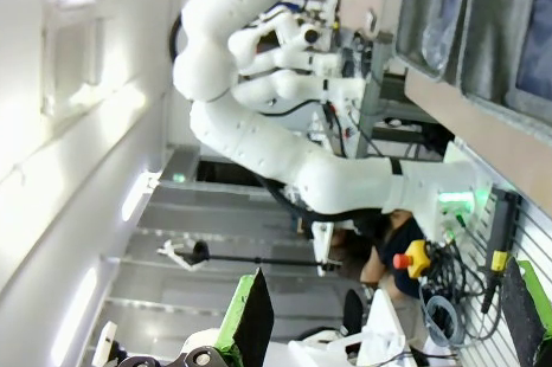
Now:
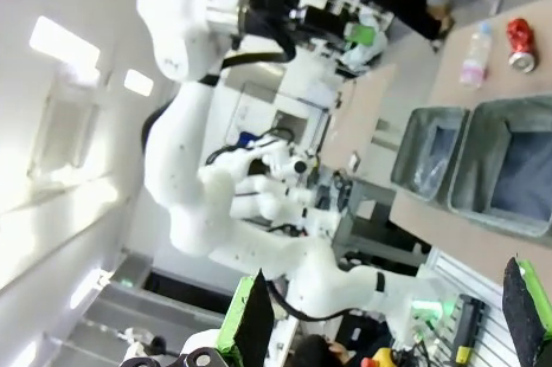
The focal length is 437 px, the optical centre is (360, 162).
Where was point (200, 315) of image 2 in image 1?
[255, 194]
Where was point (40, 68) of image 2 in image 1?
[26, 6]
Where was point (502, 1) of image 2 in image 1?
out of view
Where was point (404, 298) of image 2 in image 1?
[428, 191]
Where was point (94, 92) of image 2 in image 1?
[94, 7]
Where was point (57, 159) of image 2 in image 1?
[71, 83]
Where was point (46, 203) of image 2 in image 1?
[69, 131]
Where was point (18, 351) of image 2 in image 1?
[76, 284]
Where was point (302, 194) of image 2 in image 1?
[327, 59]
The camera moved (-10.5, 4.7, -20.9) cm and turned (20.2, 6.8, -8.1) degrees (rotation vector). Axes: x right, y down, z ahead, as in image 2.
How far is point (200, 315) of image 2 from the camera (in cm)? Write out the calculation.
Same point in image 1: (255, 194)
Lens distortion: too large to triangulate
Depth ~ 445.8 cm
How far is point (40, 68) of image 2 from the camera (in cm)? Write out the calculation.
Same point in image 1: (26, 6)
Lens distortion: too large to triangulate
Depth ~ 197.0 cm
